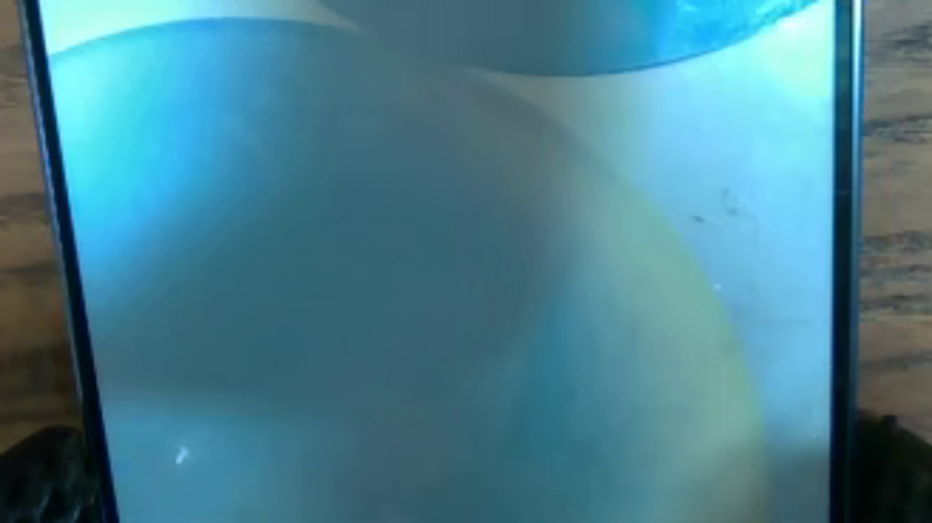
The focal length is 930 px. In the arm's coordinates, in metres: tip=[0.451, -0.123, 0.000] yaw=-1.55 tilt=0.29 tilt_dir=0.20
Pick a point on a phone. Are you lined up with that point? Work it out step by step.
Phone: pixel (444, 52)
Spot straight below the gripper: (441, 481)
Error right in the picture ≈ 0.001 m
Error up in the picture ≈ 0.044 m
Picture right, in the arm's axes = (cos(yaw), sin(yaw)) = (cos(-1.55), sin(-1.55)) = (0.021, -1.000)
Picture up, in the arm's axes = (-sin(yaw), cos(yaw)) = (1.000, 0.021)
Move = error right · picture right + error up · picture up = 0.001 · (0.021, -1.000) + 0.044 · (1.000, 0.021) = (0.044, 0.000) m
Target = tip + move = (0.451, -0.123) + (0.044, 0.000) = (0.495, -0.123) m
Distance to move = √(0.044² + 0.000²) = 0.044 m
Lined up (within 0.02 m)? 0.044 ≥ 0.02, so no
